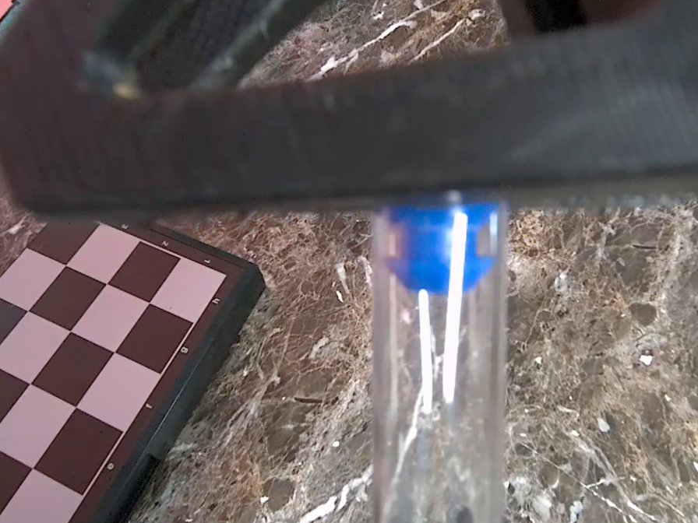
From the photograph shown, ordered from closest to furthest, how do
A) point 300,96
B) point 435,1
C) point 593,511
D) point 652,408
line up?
point 300,96
point 593,511
point 652,408
point 435,1

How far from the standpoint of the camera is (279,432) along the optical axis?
322mm

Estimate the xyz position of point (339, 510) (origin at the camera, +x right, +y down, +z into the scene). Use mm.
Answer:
(-3, 128, 297)

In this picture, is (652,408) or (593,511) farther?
(652,408)

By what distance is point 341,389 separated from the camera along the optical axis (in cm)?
32.9

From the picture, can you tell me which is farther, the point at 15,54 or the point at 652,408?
the point at 652,408

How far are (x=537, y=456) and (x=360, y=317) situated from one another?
0.135 meters

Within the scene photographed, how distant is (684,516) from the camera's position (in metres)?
0.270

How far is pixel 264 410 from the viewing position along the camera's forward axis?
1.080ft

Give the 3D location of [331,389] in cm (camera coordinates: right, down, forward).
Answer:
(-0.8, 7.3, 33.0)

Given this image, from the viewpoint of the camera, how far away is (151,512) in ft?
1.018

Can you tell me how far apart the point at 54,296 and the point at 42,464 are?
3.73 inches

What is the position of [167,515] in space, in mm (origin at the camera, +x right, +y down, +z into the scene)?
(-95, 129, 309)

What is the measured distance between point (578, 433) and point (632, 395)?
0.043 m

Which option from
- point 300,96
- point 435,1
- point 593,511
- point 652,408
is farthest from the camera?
point 435,1

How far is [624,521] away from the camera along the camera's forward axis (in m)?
0.273

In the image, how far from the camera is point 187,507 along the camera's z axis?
30.9 cm

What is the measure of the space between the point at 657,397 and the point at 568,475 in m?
0.074

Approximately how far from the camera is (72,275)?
13.97 inches

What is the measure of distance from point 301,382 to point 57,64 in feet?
0.958

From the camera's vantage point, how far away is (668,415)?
11.60 inches

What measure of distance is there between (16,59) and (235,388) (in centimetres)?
29.6

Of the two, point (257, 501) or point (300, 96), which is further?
point (257, 501)
